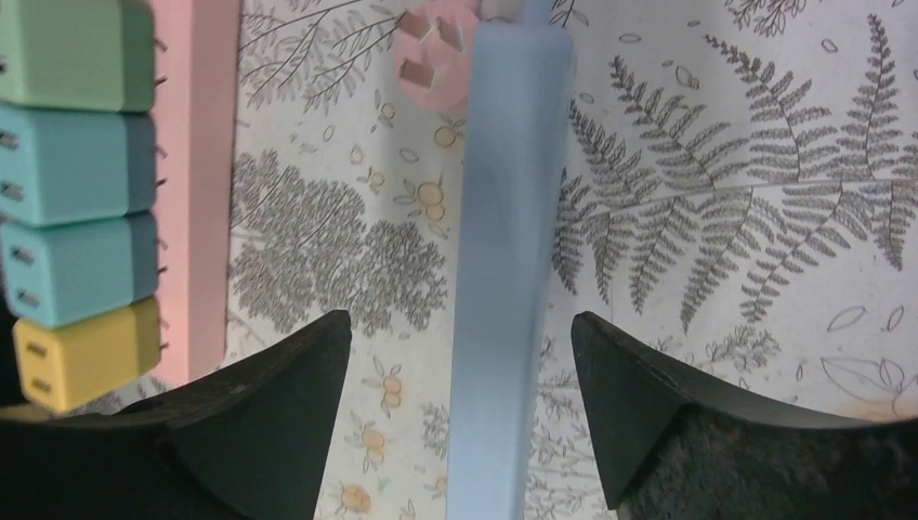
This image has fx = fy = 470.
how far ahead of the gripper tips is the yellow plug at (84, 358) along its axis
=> 0.013 meters
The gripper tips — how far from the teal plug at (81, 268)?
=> 0.154 meters
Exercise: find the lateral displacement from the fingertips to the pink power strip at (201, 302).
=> Left by 0.127 meters
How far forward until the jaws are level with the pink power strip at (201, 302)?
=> 0.050 meters
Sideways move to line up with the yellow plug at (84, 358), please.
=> Left by 0.158 meters
